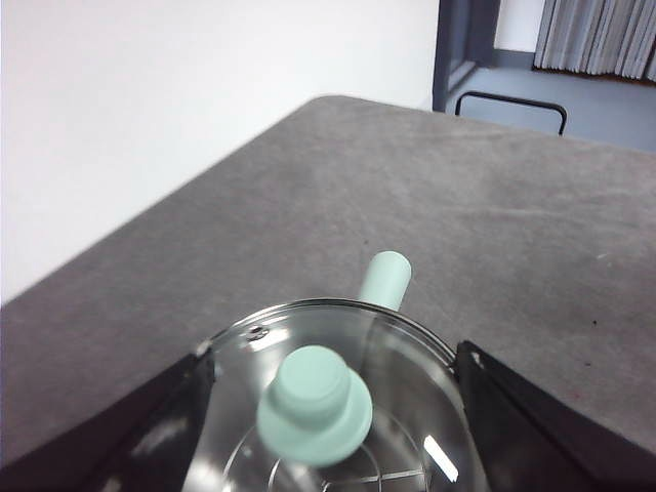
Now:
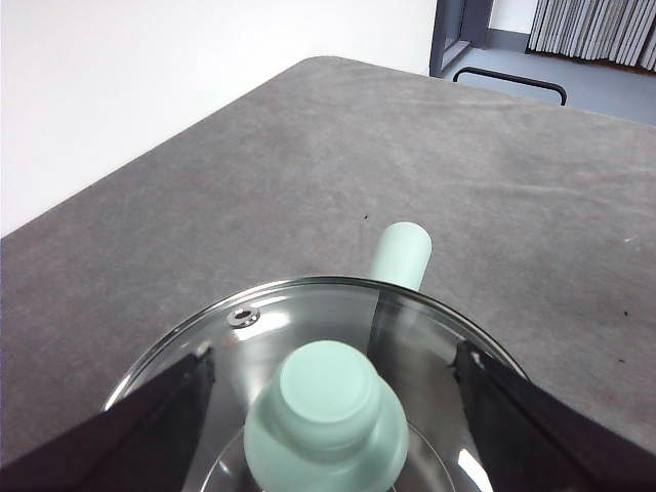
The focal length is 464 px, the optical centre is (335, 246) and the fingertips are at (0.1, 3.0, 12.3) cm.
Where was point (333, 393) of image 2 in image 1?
[316, 379]
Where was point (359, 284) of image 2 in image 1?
[347, 304]
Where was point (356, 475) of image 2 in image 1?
[333, 437]
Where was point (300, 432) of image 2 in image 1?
[293, 407]
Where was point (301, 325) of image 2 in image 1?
[302, 337]
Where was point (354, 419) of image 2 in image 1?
[330, 397]
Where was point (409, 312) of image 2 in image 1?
[388, 326]
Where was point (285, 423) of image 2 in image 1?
[283, 402]
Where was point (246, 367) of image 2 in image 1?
[260, 371]
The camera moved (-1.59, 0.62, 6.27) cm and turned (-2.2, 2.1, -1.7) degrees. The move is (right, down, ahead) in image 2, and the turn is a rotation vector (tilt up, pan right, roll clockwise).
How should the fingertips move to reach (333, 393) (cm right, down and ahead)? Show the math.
In image 1: (316, 379)
Lens distortion: small
Without the rotation = (316, 379) rotated by (2.2, -2.1, 1.7) degrees = (296, 359)
Disparity in x = 296 - 333 = -37 px
Pixels from centre = 296 - 335 = -39 px
Depth = (focal length * move right - pixels from centre * move ahead) / disparity = (464 * (-1.59) - (-39) * 6.27) / (-37) = (-737.76 - (-244.53)) / (-37) = -493.23 / (-37) = 13.3 cm
Right of the camera = (x - centre x) * depth / focal length = (333 - 335) * 13.3 / 464 = -0.1 cm
Down from the camera = (y - centre y) * depth / focal length = (393 - 246) * 13.3 / 464 = 4.2 cm
Offset = (right, down, depth) - fingertips = (-0.1, 4.2, 13.3) - (0.1, 3.0, 12.3) = (-0.2, 1.2, 1.0) cm
Would the fingertips close on that exact spot? maybe
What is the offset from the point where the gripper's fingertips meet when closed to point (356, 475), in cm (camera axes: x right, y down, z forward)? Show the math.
In image 1: (333, 437)
Lens distortion: small
Without the rotation = (333, 437) rotated by (2.2, -2.1, 1.7) degrees = (311, 416)
Disparity in y = 416 - 475 = -59 px
Pixels from centre = 416 - 246 = 170 px
Depth = (focal length * move down - pixels from centre * move ahead) / disparity = (464 * 0.62 - 170 * 6.27) / (-59) = (287.68 - 1065.9) / (-59) = -778.22 / (-59) = 13.2 cm
Right of the camera = (x - centre x) * depth / focal length = (356 - 335) * 13.2 / 464 = 0.6 cm
Down from the camera = (y - centre y) * depth / focal length = (475 - 246) * 13.2 / 464 = 6.5 cm
Offset = (right, down, depth) - fingertips = (0.6, 6.5, 13.2) - (0.1, 3.0, 12.3) = (0.5, 3.5, 0.9) cm
Would the fingertips close on that exact spot? no
